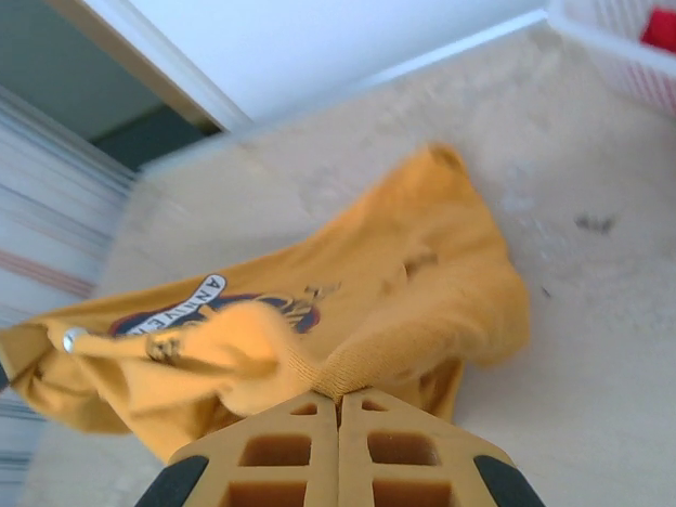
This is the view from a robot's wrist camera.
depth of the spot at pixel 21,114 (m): 0.75
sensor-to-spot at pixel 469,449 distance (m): 0.07
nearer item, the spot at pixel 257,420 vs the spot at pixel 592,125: spot at pixel 257,420
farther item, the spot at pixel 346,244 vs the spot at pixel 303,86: spot at pixel 303,86
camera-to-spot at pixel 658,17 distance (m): 0.38
